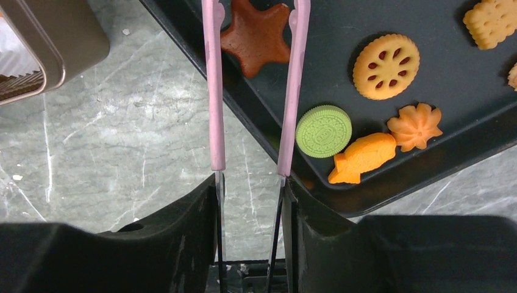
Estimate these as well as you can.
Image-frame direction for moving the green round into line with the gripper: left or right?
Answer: left
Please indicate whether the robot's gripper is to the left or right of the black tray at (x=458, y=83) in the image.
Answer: left
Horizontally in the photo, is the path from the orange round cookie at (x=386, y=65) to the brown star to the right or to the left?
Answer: left
